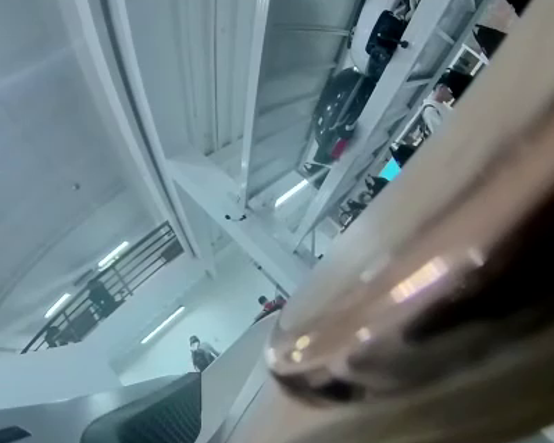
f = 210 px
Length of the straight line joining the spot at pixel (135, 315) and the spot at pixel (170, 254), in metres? Approximately 1.362 m.
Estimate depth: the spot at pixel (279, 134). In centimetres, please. 116.0 cm or so.
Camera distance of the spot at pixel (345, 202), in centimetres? The depth is 158.0 cm.
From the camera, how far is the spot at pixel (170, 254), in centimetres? Approximately 385.1 cm.
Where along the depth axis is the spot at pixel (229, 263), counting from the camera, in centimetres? Looks like 465.7 cm.
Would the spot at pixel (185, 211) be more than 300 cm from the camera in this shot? no
